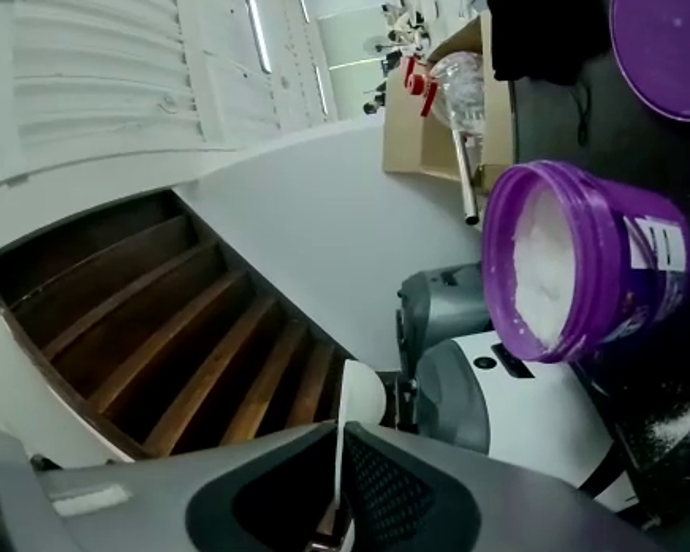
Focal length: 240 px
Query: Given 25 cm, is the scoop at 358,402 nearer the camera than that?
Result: yes
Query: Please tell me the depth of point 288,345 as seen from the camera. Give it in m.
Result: 1.473 m or so.
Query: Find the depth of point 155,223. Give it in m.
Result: Roughly 1.299 m.
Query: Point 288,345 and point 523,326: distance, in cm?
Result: Best guess: 143.1 cm.
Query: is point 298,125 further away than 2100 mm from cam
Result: yes
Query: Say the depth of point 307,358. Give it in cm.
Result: 159.2 cm from the camera.
